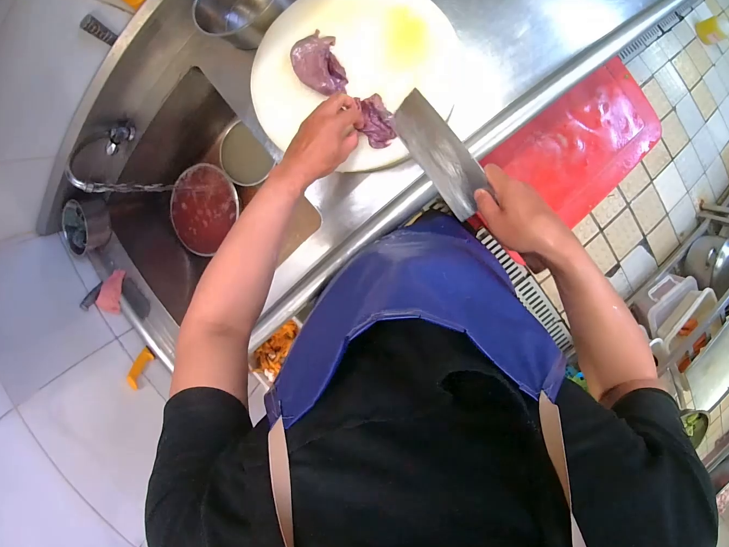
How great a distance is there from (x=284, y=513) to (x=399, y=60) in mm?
581

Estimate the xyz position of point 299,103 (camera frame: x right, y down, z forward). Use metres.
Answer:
(-0.113, -0.278, 0.496)

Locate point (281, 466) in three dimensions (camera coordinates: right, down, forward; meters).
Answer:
(-0.055, 0.123, 0.184)

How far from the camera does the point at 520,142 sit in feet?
2.421

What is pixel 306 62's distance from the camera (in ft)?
1.524

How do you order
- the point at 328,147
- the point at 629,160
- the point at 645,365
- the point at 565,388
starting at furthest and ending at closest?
the point at 629,160 > the point at 328,147 > the point at 645,365 > the point at 565,388

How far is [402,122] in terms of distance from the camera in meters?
0.463

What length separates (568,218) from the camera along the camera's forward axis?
78.3cm

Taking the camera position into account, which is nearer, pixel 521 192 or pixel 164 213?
pixel 521 192

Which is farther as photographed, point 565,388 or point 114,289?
point 114,289

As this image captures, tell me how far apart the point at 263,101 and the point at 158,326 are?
0.663 m

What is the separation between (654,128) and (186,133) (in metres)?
1.399

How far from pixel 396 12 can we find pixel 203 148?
73.4 cm

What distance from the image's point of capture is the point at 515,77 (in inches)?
19.90

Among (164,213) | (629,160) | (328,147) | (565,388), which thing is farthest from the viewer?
(164,213)

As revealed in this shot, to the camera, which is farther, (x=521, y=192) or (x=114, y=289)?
(x=114, y=289)

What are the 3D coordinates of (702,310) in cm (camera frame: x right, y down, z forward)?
(137.2, 17.2, 83.5)

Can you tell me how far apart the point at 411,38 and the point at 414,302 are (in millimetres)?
446

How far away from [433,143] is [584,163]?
1.882 ft

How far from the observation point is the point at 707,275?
0.830m

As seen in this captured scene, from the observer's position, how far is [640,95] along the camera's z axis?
0.629 m

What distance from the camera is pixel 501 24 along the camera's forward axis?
0.468 metres

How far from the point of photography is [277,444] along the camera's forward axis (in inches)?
7.80
